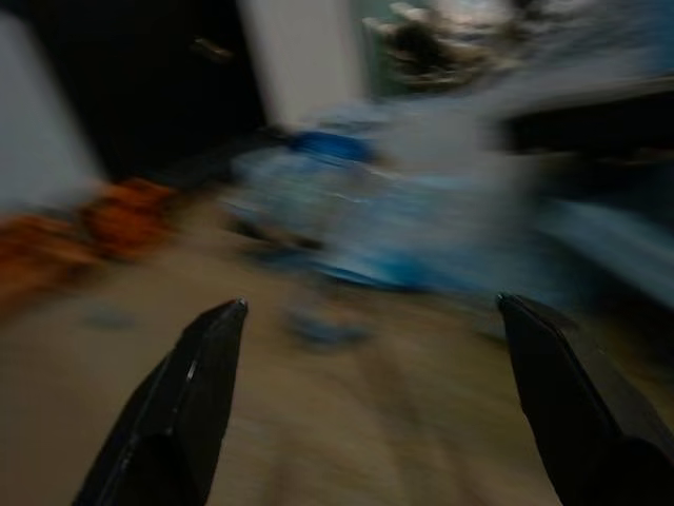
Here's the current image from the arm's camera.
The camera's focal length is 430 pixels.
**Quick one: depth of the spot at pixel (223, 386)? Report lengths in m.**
0.089

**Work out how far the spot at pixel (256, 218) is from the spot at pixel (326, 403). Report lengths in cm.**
25.4

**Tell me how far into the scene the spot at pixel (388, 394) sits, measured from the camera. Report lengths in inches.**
7.8

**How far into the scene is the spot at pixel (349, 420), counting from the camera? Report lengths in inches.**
7.4

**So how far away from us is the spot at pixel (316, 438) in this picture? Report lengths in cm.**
18.0

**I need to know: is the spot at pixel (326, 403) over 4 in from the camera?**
yes

